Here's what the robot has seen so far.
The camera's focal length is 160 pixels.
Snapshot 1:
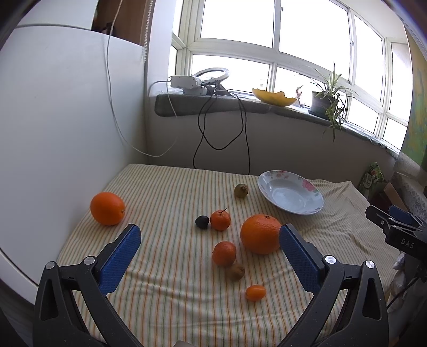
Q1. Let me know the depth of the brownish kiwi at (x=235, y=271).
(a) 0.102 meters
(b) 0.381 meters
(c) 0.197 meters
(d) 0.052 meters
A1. (c) 0.197 meters

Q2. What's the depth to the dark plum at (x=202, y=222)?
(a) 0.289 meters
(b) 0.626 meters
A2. (a) 0.289 meters

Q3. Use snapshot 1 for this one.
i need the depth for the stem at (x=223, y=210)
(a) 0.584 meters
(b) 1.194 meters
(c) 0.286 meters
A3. (c) 0.286 meters

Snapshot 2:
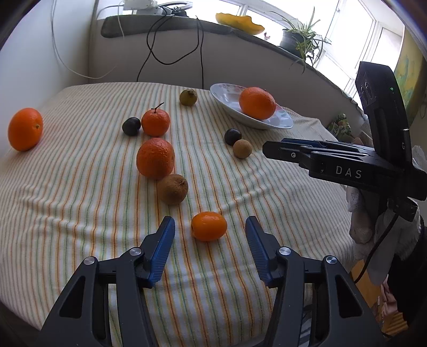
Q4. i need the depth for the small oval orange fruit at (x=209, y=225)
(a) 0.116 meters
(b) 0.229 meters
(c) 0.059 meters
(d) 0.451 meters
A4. (a) 0.116 meters

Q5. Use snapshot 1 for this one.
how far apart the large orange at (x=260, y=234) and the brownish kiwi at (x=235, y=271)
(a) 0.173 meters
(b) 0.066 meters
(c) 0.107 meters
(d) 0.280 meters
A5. (b) 0.066 meters

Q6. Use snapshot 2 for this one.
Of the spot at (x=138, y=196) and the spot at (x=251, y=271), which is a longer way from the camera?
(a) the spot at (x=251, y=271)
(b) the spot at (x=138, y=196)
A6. (b) the spot at (x=138, y=196)

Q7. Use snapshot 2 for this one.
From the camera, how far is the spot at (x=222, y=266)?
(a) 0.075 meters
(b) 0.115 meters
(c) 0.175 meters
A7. (b) 0.115 meters

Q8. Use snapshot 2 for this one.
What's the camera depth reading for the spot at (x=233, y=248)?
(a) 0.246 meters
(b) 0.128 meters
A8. (b) 0.128 meters

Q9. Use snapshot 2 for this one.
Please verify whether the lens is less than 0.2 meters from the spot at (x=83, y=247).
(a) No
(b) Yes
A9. (b) Yes

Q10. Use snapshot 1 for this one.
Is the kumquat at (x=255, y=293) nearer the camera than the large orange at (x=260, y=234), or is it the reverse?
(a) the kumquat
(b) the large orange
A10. (a) the kumquat

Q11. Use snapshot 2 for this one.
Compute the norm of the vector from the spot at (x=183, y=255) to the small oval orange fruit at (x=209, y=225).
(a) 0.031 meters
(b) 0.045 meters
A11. (a) 0.031 meters

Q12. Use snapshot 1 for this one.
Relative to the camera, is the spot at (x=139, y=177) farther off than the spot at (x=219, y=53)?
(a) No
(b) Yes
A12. (a) No

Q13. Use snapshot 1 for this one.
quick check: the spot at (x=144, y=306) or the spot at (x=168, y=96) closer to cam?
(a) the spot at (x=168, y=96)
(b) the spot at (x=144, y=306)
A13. (b) the spot at (x=144, y=306)

